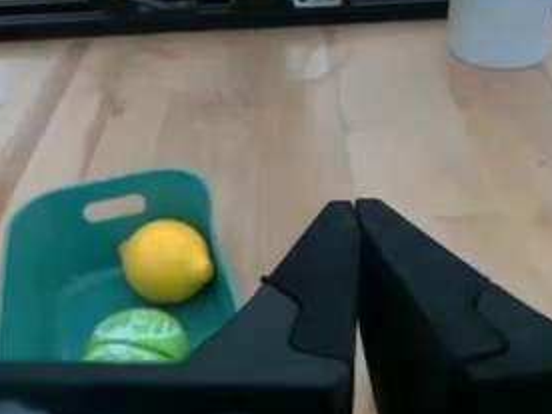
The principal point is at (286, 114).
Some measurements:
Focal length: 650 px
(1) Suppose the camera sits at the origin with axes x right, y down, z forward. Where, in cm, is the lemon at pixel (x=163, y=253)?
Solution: (-6.5, 7.0, 33.2)
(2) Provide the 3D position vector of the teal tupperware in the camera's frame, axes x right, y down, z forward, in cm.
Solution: (-12.3, 9.6, 35.7)
